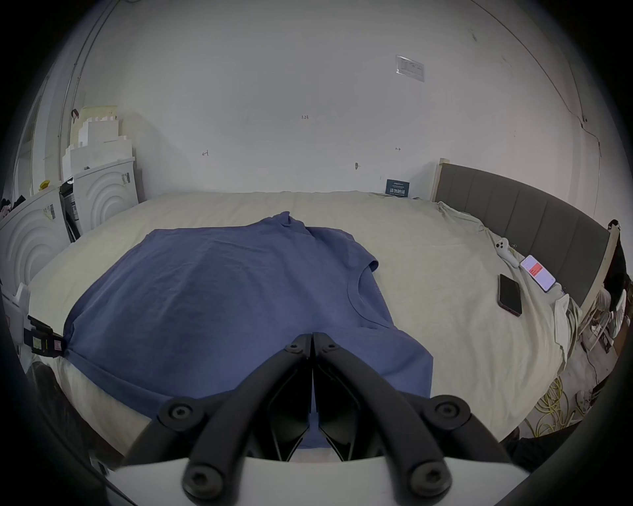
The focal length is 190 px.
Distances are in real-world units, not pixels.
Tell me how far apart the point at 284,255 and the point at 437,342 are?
0.33 m

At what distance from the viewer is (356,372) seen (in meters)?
0.06

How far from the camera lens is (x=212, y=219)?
1.864 ft

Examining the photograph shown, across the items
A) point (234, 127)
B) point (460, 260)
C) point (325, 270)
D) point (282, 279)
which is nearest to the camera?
point (282, 279)

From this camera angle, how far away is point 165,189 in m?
1.02

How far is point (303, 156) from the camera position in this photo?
40.47 inches

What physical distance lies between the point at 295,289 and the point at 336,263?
113 millimetres

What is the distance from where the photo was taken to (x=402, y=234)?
549mm

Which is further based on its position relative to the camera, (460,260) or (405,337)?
(460,260)

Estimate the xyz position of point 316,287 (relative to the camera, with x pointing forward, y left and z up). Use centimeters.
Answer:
(31.1, 0.0, -5.7)

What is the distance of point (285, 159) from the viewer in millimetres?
1030

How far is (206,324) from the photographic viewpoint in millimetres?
227

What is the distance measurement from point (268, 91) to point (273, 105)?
0.11 metres

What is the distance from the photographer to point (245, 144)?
963 millimetres

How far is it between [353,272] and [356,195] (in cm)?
74.3

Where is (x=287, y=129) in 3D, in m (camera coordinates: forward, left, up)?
(0.943, 0.172, 0.728)

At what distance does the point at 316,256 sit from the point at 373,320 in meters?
0.18

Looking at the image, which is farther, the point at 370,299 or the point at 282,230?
the point at 282,230

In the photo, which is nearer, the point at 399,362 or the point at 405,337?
the point at 399,362

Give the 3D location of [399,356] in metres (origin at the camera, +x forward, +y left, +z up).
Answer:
(0.181, -0.095, -0.119)

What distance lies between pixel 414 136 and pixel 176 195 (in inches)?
62.44

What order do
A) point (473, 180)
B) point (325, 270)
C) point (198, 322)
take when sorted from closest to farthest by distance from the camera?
1. point (198, 322)
2. point (325, 270)
3. point (473, 180)

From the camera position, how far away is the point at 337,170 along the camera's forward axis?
3.550 feet
